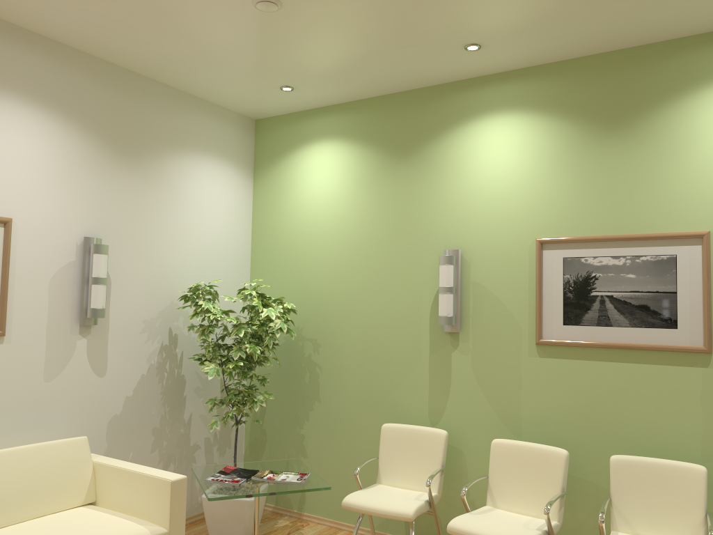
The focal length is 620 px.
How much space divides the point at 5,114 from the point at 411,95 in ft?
8.94

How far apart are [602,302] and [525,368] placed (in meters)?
0.65

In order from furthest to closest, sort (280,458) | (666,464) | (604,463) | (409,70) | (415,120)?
(280,458)
(415,120)
(409,70)
(604,463)
(666,464)

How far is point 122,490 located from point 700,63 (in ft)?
13.7

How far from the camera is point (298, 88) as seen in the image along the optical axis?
471cm

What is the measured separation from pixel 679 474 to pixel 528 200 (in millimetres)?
1855

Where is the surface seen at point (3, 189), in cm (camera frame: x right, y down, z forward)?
(-209, -46, 364)

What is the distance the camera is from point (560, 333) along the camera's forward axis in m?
3.95

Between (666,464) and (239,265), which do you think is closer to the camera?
(666,464)

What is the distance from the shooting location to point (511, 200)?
4191 mm

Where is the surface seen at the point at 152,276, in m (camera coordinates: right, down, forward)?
(-1.50, 0.06, 4.54)

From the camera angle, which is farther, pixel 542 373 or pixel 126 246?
pixel 126 246

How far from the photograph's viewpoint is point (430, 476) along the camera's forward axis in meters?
3.88

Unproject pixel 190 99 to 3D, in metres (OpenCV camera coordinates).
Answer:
(-1.31, -1.33, 4.88)

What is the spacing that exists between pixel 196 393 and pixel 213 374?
1.89 ft

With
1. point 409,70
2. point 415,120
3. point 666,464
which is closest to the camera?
point 666,464

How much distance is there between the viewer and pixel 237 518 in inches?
174

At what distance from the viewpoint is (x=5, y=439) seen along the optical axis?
3.63 m

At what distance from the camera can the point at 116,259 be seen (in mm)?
4286

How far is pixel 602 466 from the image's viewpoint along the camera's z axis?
3.76 meters

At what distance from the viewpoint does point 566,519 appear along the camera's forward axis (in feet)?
12.7

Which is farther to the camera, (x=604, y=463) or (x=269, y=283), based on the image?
(x=269, y=283)

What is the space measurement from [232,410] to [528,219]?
2539 millimetres
